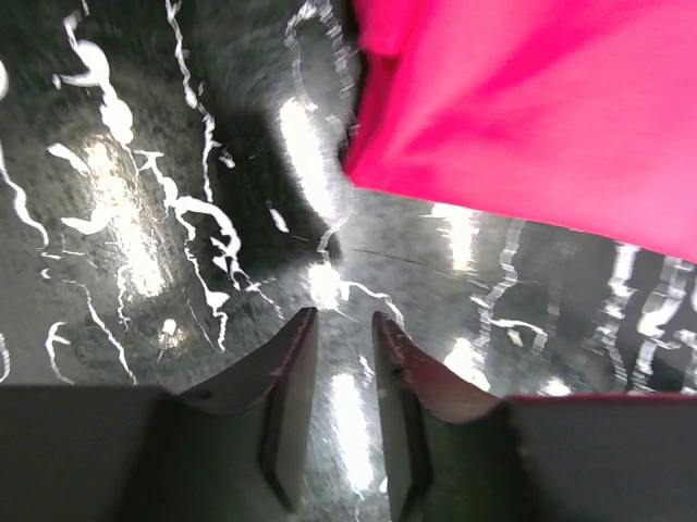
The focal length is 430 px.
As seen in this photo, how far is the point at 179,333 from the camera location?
0.17m

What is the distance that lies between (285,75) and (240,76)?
1.5cm

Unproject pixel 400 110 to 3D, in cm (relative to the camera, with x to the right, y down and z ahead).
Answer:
(1.5, -4.8, 13.1)

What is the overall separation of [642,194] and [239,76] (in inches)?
6.18

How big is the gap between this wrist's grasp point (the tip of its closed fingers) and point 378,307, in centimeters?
4.1

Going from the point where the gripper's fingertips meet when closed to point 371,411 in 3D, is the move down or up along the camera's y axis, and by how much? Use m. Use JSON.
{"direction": "down", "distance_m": 0.055}

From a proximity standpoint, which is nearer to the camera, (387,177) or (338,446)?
(387,177)

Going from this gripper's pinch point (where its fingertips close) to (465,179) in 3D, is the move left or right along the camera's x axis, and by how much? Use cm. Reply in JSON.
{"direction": "right", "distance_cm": 4.3}

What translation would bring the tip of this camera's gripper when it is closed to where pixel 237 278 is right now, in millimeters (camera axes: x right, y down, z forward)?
(-41, -14, 14)

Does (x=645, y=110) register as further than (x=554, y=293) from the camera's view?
No

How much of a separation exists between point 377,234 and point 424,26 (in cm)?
7.7

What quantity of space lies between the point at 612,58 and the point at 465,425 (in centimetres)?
15.4

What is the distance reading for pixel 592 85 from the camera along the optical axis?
14.5 centimetres

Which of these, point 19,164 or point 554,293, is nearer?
point 19,164

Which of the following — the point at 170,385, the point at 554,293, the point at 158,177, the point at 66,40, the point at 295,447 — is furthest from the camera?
the point at 554,293

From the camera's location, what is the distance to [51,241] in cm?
13.9

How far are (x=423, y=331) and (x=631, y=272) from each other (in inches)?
4.84

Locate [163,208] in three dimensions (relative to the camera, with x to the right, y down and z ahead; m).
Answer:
(-0.064, -0.019, 0.145)

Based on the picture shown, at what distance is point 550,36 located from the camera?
0.14 metres

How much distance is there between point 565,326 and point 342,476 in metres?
0.15

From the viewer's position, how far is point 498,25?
0.13 metres

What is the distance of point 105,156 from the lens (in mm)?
133

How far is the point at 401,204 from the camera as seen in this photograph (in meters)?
0.17

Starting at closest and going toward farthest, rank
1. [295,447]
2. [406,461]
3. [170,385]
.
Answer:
[406,461] < [295,447] < [170,385]

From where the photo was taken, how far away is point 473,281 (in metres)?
0.20

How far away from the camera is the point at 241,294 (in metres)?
0.17

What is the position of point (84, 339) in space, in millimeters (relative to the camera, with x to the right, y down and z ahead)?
(-98, 28, 155)
